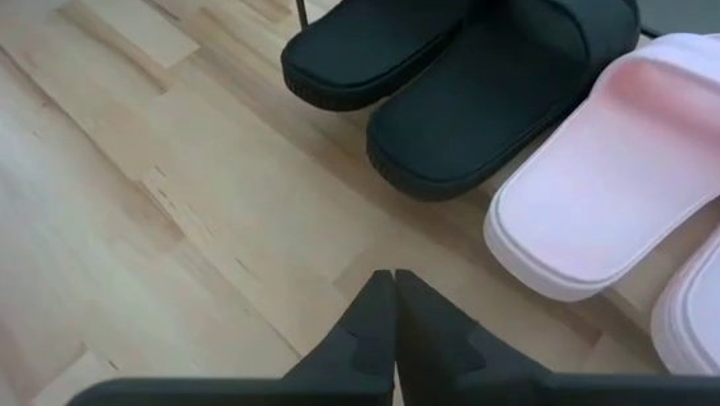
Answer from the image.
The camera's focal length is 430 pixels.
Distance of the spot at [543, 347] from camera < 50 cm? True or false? true
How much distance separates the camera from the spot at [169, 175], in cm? I'd say 34 cm.
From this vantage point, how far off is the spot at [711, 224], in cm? Depth: 25 cm.
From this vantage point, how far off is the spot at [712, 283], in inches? 8 in.
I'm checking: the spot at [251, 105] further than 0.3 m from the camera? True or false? true
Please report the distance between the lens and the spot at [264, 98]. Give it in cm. Estimated at 38 cm.
